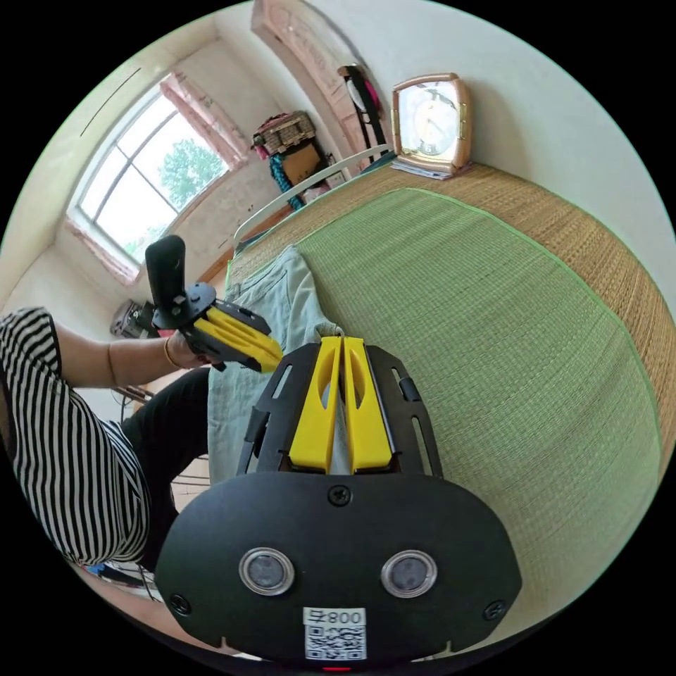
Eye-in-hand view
[INFO] shallower of the spot at (290,427) and the spot at (477,477): the spot at (290,427)
[INFO] depth order the spot at (186,219) vs the spot at (498,430) - farther: the spot at (186,219)
[INFO] the spot at (222,213) distance from lens: 220.8 cm
[INFO] the spot at (485,427) depth from viewpoint: 18.5 cm
[INFO] the spot at (204,232) range from camera: 230.9 cm
